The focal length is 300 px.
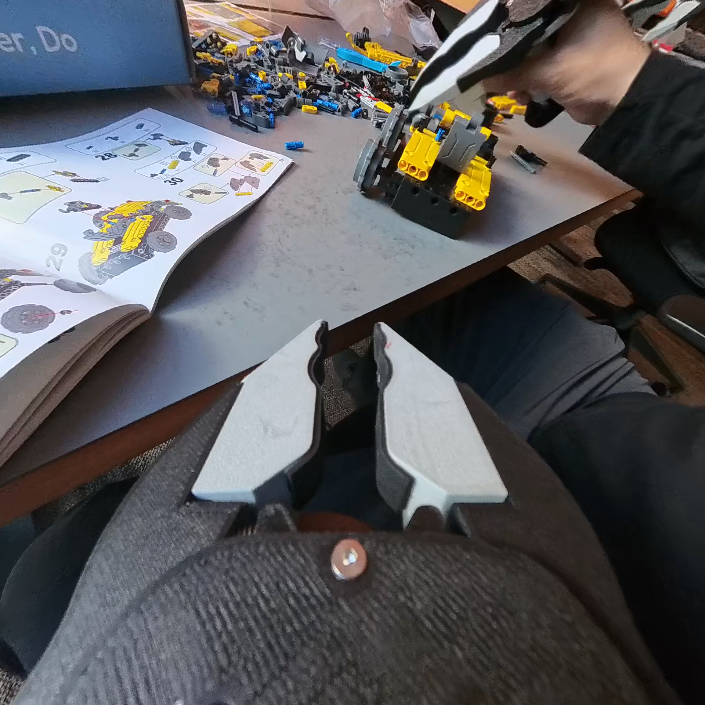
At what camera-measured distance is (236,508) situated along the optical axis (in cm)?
6.1

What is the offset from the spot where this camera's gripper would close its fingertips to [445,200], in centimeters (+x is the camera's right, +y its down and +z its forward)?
(6.8, -9.6, 6.5)

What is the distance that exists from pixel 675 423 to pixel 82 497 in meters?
0.921

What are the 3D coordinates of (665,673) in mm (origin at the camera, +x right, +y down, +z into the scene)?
(126, 129, 119)

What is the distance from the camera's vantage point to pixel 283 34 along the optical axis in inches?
14.40

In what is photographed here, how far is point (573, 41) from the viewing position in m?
0.252

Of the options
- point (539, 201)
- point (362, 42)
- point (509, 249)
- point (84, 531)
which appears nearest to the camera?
point (84, 531)

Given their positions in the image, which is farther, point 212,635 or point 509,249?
point 509,249

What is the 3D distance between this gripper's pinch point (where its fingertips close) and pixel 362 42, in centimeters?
56.2

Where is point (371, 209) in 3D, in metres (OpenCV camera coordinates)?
(0.015, -0.114, 0.236)

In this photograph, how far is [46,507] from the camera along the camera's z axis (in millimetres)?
563

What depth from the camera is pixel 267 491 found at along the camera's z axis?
0.065 meters

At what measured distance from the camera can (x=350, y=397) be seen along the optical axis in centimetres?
87.9

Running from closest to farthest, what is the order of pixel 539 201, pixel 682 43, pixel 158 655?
pixel 158 655, pixel 539 201, pixel 682 43

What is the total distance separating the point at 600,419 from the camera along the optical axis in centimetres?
21.4

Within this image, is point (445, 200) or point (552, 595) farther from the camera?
point (445, 200)

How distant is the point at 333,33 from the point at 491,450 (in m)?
0.704

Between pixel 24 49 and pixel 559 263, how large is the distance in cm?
188.4

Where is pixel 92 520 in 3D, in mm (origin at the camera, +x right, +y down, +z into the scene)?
(-172, 112, 196)

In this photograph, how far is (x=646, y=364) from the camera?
4.073 feet

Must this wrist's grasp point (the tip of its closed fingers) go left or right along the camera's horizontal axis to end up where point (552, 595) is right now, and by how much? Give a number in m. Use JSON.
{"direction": "right", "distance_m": 0.032}

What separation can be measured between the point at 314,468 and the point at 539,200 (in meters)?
0.369

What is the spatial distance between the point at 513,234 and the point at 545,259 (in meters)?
1.574

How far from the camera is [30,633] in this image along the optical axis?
17.2 cm

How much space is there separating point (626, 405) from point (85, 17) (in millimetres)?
472

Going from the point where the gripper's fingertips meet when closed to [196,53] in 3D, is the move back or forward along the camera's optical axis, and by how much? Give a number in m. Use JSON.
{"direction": "forward", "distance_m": 0.164}

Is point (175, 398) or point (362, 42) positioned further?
point (362, 42)
